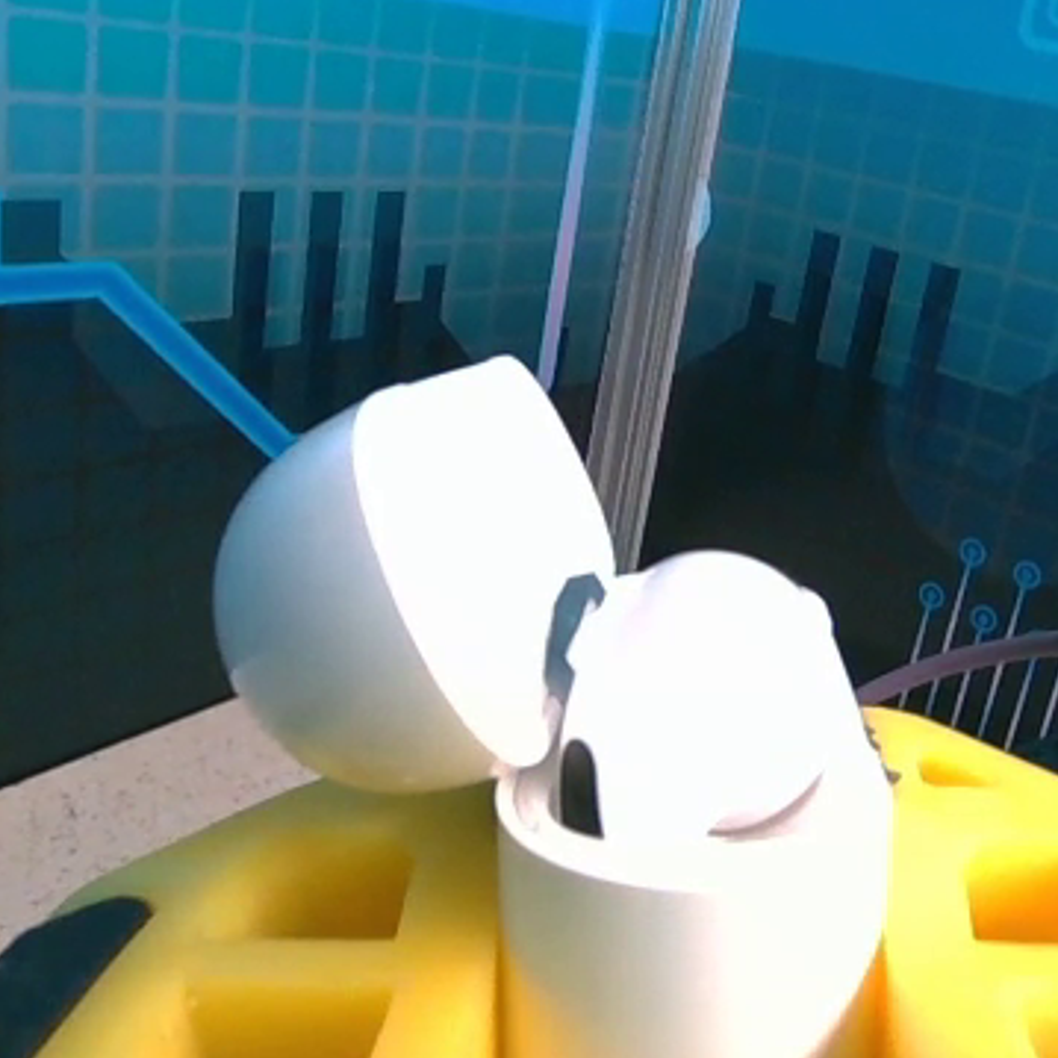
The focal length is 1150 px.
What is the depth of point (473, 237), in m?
0.707
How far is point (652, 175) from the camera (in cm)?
80.5
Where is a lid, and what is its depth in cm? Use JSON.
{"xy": [396, 561], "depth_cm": 5.4}
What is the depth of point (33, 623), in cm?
55.2
